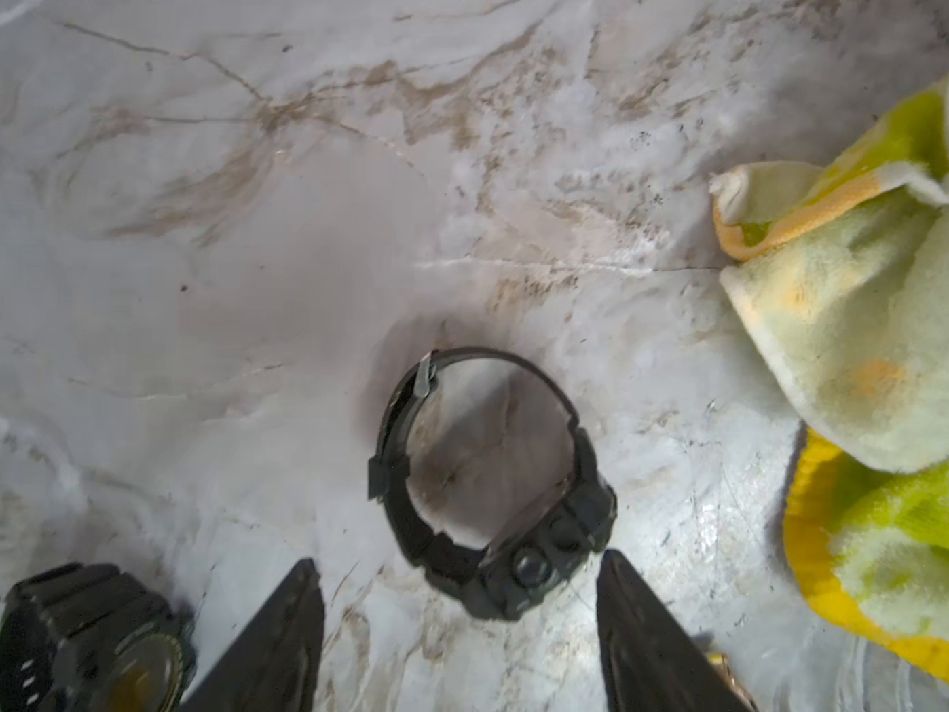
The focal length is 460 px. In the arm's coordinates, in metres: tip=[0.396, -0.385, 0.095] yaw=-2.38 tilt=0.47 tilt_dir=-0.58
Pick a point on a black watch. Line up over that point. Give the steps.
Black watch: pixel (500, 580)
Spot straight below the gripper: (473, 457)
Offset right in the image ≈ 0.010 m
Offset up in the image ≈ -0.018 m
Image right, in the arm's axes = (cos(yaw), sin(yaw)) = (cos(-2.38), sin(-2.38)) = (-0.724, -0.690)
Image up, in the arm's axes = (-sin(yaw), cos(yaw)) = (0.690, -0.724)
Move = offset right × image right + offset up × image up = 0.010 × (-0.724, -0.690) + (-0.018) × (0.690, -0.724) = (-0.020, 0.006) m
Target = tip + move = (0.396, -0.385) + (-0.020, 0.006) = (0.376, -0.379) m
Distance to move = √((-0.020)² + 0.006²) = 0.021 m
Lined up to begin with (within 0.02 m)? 0.021 ≥ 0.02, so no
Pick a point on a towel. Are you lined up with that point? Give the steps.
Towel: pixel (916, 286)
Spot straight below the gripper: (473, 457)
Offset right in the image ≈ 0.119 m
Offset up in the image ≈ 0.058 m
Image right, in the arm's axes = (cos(yaw), sin(yaw)) = (cos(-2.38), sin(-2.38)) = (-0.724, -0.690)
Image up, in the arm's axes = (-sin(yaw), cos(yaw)) = (0.690, -0.724)
Move = offset right × image right + offset up × image up = 0.119 × (-0.724, -0.690) + 0.058 × (0.690, -0.724) = (-0.046, -0.124) m
Target = tip + move = (0.396, -0.385) + (-0.046, -0.124) = (0.350, -0.509) m
Distance to move = √((-0.046)² + (-0.124)²) = 0.132 m
Lined up (within 0.02 m)? 0.132 ≥ 0.02, so no
